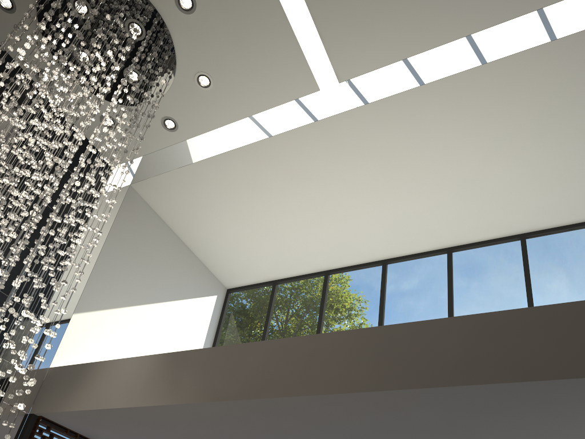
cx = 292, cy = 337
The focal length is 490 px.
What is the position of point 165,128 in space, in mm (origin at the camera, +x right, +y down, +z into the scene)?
(-1409, -2322, 5460)

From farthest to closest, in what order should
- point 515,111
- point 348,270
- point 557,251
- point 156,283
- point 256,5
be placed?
point 348,270 > point 156,283 > point 557,251 > point 515,111 > point 256,5

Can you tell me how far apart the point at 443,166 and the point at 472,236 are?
1.20 metres

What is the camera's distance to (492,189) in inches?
217

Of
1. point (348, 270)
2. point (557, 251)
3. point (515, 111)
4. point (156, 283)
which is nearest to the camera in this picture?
point (515, 111)

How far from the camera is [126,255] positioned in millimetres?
6096

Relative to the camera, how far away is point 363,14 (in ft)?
13.7

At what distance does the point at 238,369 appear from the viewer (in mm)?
3805

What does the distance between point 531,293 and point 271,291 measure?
358 cm

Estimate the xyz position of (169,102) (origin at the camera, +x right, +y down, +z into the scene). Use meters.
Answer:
(-1.29, -2.47, 5.18)

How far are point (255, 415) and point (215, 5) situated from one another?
3.54 meters

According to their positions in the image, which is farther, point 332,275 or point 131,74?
point 332,275

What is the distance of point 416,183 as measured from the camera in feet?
18.4

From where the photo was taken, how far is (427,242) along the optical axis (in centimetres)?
639

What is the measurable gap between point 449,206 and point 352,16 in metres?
2.42

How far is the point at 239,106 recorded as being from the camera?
16.7 ft

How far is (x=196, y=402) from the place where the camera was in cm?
383

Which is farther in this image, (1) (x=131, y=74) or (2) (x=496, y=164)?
(2) (x=496, y=164)

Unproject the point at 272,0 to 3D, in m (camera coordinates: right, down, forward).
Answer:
(-0.17, -2.86, 4.18)

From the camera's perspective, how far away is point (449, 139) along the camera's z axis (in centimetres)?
507

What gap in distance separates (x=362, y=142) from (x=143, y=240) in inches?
119

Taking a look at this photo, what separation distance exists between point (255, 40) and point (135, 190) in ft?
8.68

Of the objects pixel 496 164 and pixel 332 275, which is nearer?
pixel 496 164
